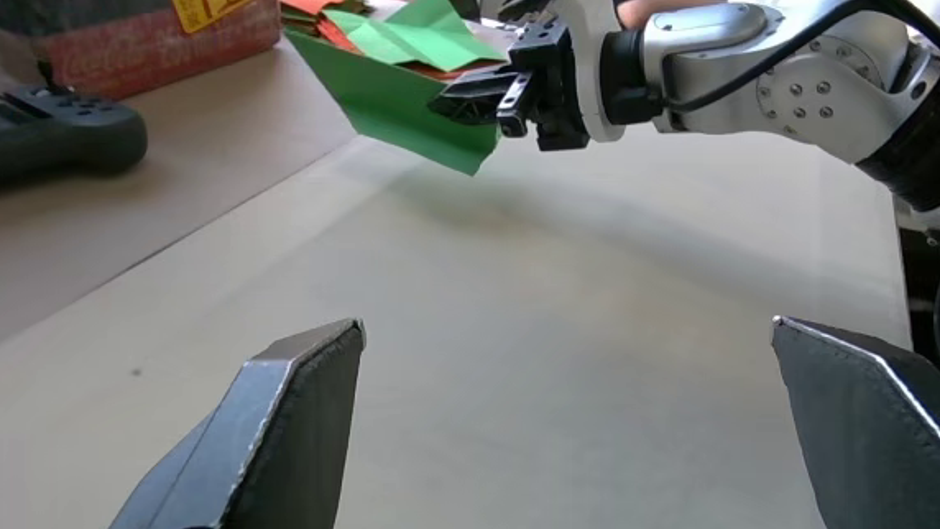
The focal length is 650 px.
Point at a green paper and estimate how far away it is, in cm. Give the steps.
Position in the image: (385, 97)
Endpoints: (318, 76), (494, 144)
Size in pixels = sqrt((494 - 318)**2 + (144 - 76)**2) = 189 px
True size ~ 12.3 cm
Depth = focal length * true size / size in pixels = 650 * 12.3 / 189 = 42.3 cm
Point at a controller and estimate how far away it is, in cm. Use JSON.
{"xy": [50, 128], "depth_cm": 36.3}
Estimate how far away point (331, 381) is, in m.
0.087
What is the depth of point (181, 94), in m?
0.517
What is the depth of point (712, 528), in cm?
23.5
